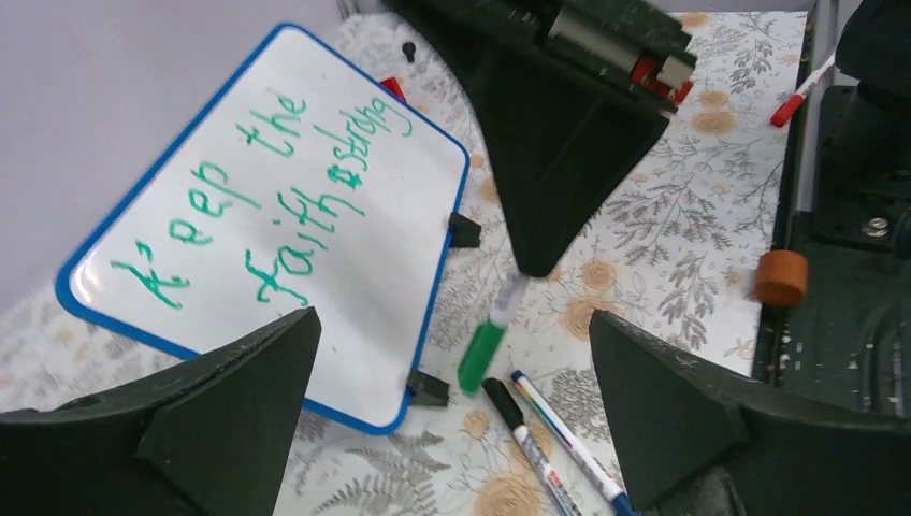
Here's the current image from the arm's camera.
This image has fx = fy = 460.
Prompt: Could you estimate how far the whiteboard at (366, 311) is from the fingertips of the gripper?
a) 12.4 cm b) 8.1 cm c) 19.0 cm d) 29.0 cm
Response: c

